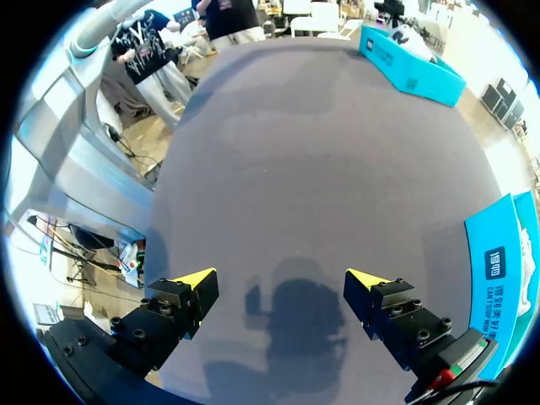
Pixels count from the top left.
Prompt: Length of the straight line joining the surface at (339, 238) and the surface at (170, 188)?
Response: I'd say 32.7 centimetres.

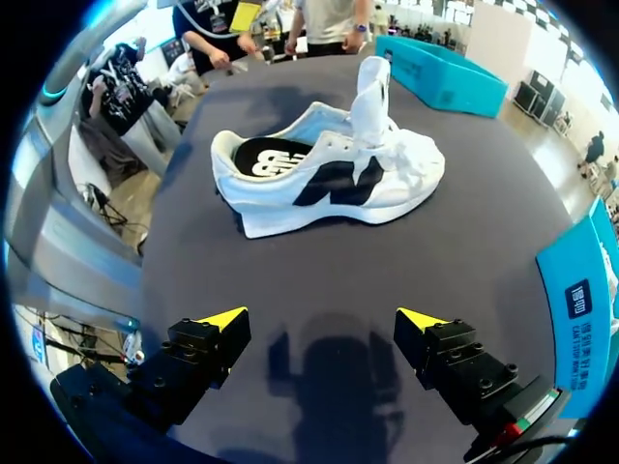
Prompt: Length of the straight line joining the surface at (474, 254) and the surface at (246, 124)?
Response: I'd say 48.4 centimetres.

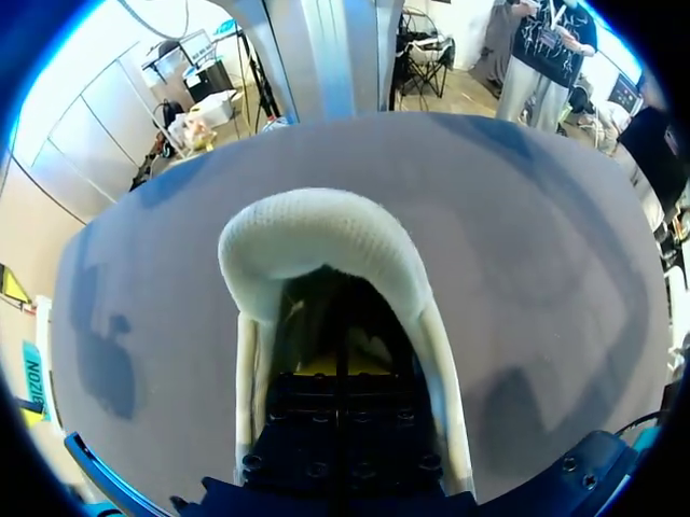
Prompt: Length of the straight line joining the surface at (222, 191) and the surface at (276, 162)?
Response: I'd say 6.4 centimetres.

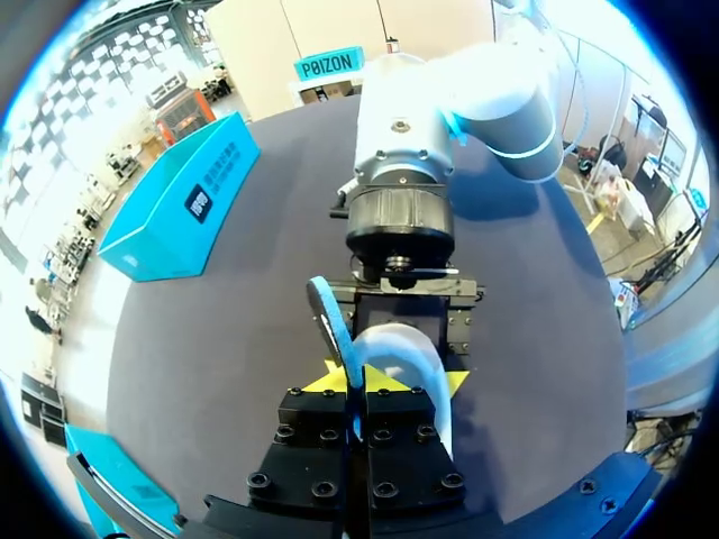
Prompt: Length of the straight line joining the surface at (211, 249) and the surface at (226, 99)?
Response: I'd say 606.5 centimetres.

